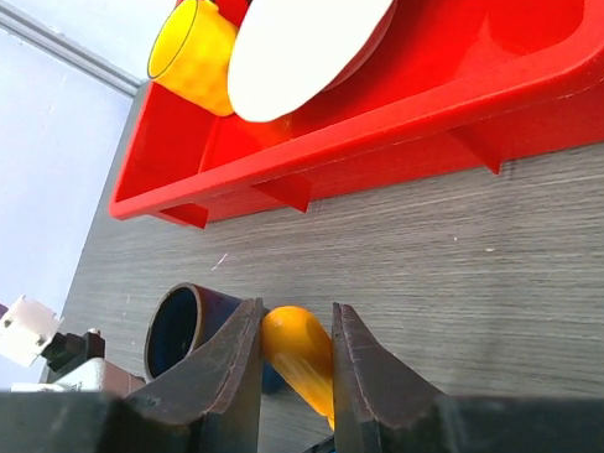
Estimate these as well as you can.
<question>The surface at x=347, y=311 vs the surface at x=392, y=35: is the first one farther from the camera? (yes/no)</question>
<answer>no</answer>
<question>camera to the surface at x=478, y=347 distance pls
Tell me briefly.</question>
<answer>226 mm, roughly.</answer>
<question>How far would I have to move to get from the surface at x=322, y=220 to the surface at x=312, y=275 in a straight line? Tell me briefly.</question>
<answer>Just about 40 mm.</answer>
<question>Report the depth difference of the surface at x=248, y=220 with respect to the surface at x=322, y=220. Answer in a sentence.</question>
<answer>The gap is 75 mm.</answer>
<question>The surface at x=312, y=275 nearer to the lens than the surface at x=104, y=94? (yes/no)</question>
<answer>yes</answer>
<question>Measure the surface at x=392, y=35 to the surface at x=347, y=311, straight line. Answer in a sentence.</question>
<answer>They're about 286 mm apart.</answer>
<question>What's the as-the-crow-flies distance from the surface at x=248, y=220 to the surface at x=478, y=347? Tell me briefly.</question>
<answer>roughly 243 mm</answer>
